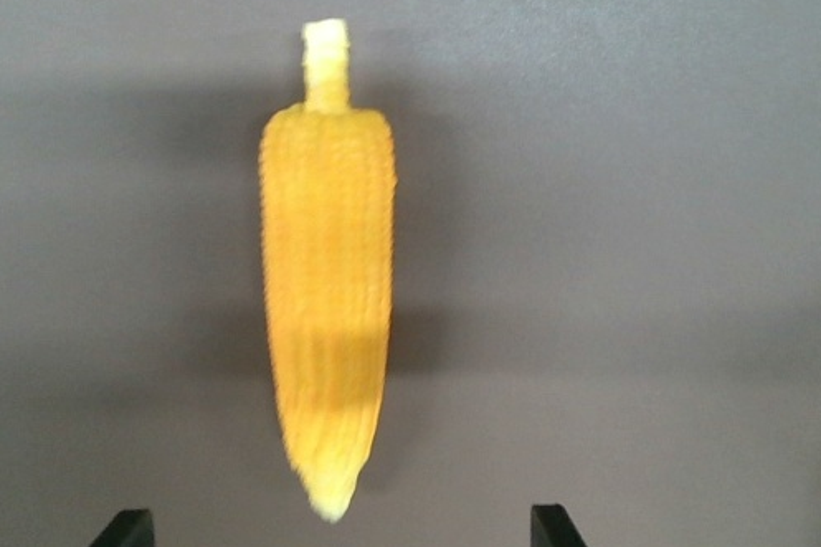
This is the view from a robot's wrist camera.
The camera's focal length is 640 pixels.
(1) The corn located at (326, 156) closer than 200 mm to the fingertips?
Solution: Yes.
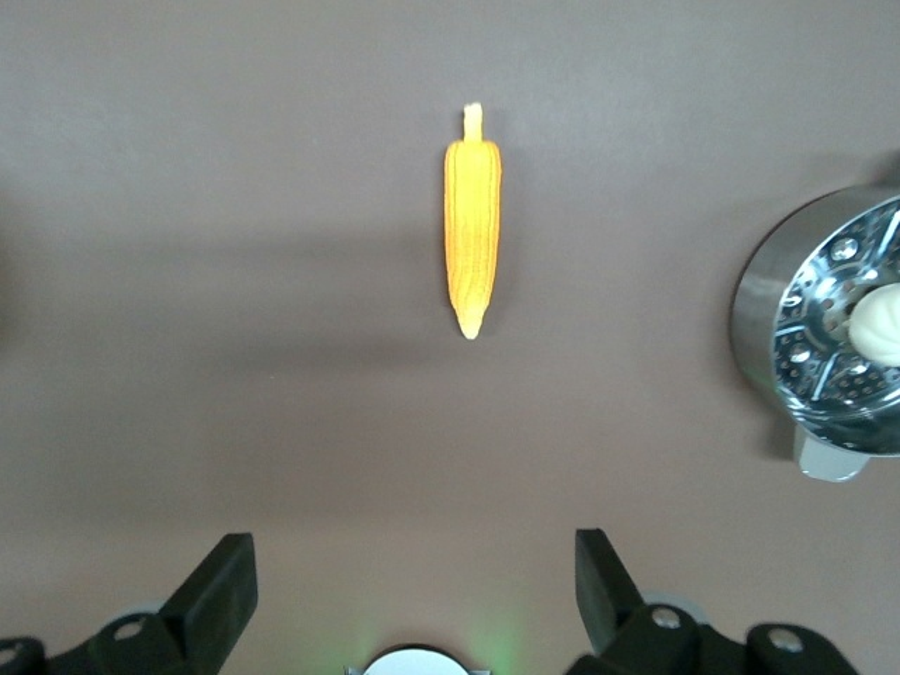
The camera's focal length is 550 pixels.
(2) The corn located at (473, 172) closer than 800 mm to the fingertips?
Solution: Yes.
